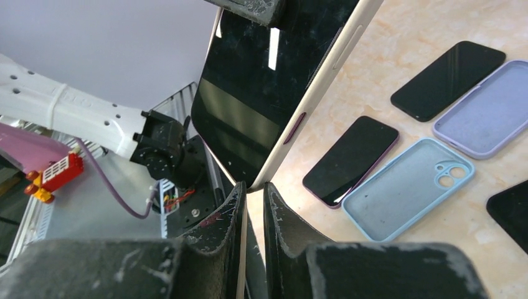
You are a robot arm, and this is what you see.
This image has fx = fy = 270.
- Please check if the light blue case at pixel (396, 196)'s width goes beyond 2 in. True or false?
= True
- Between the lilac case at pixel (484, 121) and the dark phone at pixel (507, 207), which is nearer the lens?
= dark phone
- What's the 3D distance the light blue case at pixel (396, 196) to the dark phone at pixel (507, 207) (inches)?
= 4.2
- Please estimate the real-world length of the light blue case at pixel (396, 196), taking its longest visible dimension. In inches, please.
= 6.0
